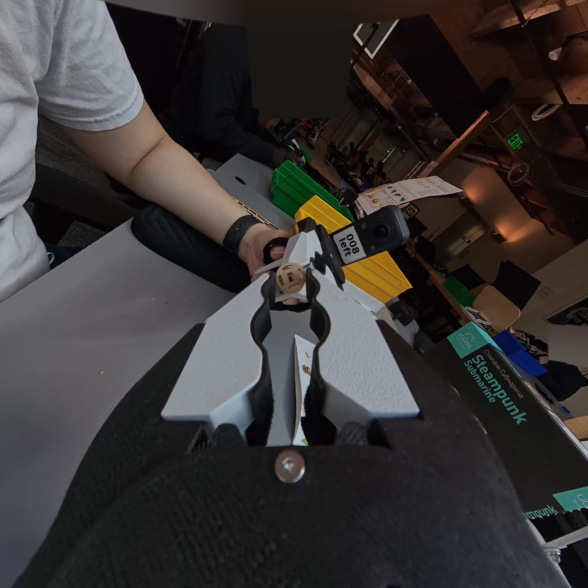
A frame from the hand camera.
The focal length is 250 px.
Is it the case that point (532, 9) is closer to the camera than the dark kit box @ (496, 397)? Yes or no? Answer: no
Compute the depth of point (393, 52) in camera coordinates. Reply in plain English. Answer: Around 3.87 m.
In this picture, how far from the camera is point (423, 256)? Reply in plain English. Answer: Looks like 2.50 m.
